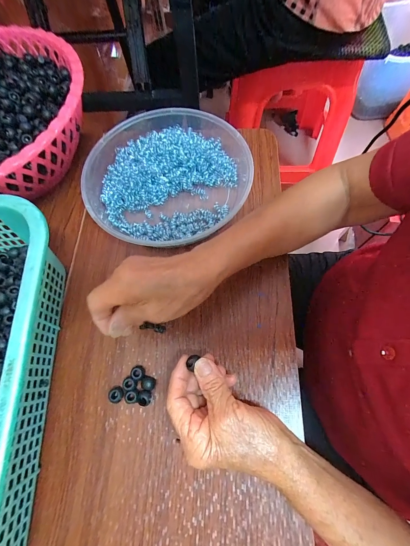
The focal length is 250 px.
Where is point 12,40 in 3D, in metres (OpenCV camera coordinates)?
(-0.305, -0.370, 0.398)

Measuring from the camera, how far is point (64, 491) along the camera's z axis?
0.820 feet

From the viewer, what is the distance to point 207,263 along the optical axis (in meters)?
0.224

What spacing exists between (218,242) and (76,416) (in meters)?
0.244

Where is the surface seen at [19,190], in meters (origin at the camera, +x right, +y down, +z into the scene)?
(-0.240, -0.107, 0.324)

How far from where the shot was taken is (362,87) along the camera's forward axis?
3.726 ft

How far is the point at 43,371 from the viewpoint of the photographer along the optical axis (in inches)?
10.36

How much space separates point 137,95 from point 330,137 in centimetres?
66.3

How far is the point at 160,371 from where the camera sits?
29.3 centimetres

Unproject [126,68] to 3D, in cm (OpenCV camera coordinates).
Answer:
(-16.1, -42.2, 51.7)

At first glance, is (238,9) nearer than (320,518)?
No

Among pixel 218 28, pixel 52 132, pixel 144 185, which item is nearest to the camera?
pixel 52 132

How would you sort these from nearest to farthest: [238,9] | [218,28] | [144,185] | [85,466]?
[85,466] < [144,185] < [238,9] < [218,28]

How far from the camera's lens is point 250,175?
320 millimetres

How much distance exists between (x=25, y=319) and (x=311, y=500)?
0.894 ft

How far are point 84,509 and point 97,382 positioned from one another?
11.3cm

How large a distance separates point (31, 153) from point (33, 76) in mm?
165

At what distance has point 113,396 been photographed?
26.8 cm

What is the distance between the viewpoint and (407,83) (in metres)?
1.145

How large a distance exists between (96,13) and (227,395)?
63.8 cm

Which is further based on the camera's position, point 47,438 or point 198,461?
point 47,438

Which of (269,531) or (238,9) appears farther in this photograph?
(238,9)

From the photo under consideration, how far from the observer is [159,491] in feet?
0.800
